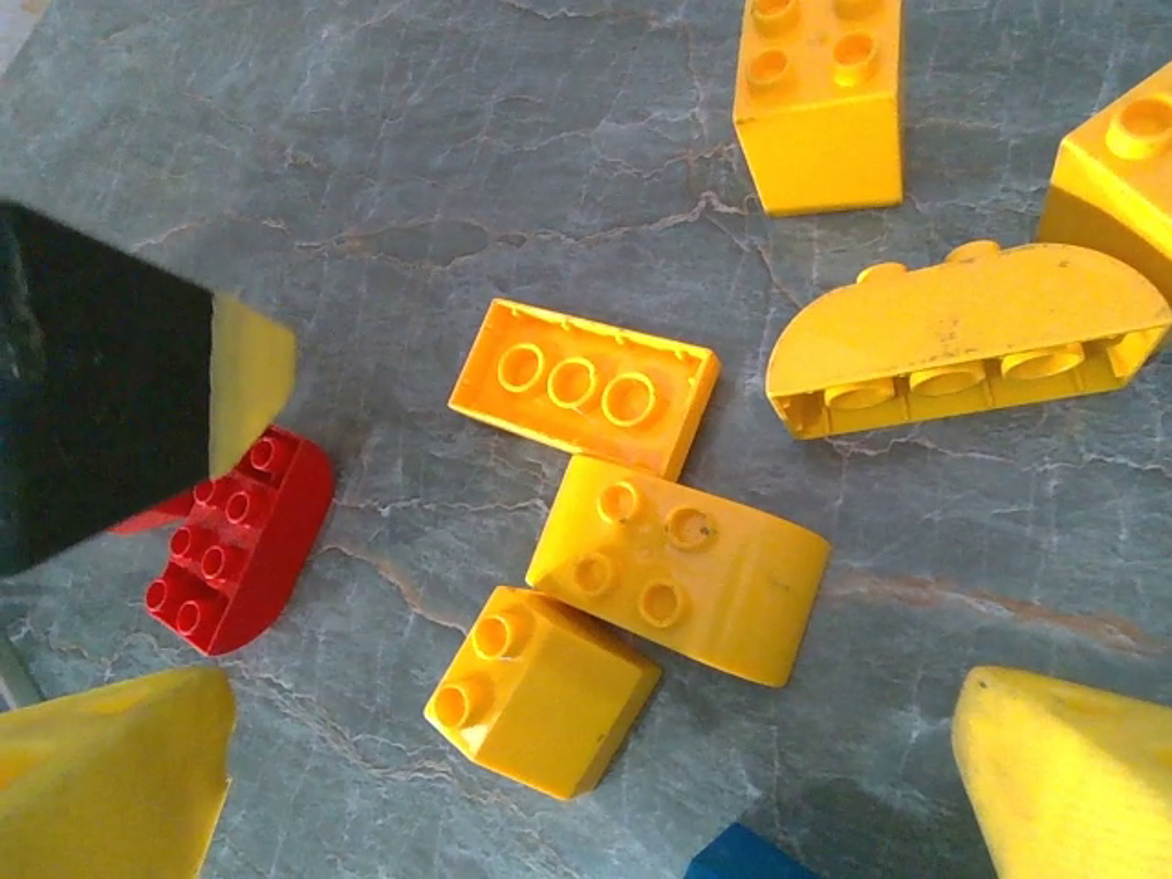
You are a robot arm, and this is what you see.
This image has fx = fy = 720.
* **required jaw opening for the sloped yellow brick at [541, 687]:** 40 mm
* **camera depth of the rounded red brick at [238, 541]:** 197 mm
* **the curved yellow brick at [683, 568] camera range:** 143 mm
